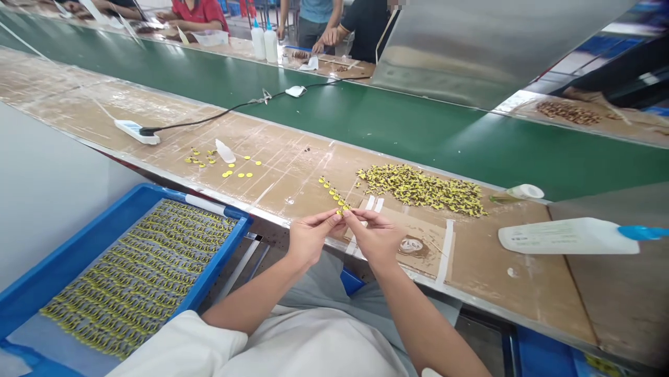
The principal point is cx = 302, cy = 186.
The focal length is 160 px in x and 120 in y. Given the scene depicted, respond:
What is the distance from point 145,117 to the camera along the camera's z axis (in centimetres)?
62.2

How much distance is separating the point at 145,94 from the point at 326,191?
0.931 metres

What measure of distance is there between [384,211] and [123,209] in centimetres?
84.4

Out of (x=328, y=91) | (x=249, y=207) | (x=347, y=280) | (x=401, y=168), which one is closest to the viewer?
(x=249, y=207)

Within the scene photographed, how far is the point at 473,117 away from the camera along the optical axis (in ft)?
2.540

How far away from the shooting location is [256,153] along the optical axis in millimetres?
541

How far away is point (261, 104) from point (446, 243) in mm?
920

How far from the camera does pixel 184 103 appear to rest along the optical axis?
0.664 meters

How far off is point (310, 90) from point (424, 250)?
1166 mm

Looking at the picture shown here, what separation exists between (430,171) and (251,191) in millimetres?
564

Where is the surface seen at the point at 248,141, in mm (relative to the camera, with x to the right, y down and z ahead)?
(-187, -209, 568)

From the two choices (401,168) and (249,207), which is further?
(401,168)

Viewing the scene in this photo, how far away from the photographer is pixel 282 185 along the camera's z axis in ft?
1.549

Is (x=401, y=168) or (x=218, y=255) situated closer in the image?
(x=218, y=255)

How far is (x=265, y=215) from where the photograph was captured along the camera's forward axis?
41.9cm

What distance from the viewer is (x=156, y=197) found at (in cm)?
64.9

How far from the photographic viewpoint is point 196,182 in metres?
0.474

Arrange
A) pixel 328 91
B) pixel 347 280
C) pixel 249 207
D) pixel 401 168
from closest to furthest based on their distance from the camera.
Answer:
pixel 249 207
pixel 401 168
pixel 347 280
pixel 328 91

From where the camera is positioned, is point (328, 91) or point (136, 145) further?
point (328, 91)

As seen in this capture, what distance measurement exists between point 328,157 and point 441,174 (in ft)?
1.210

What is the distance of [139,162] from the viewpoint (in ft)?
1.637

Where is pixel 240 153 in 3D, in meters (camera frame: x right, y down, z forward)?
(-0.205, -0.145, 0.538)

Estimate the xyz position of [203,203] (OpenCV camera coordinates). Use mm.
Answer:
(-333, 71, 549)
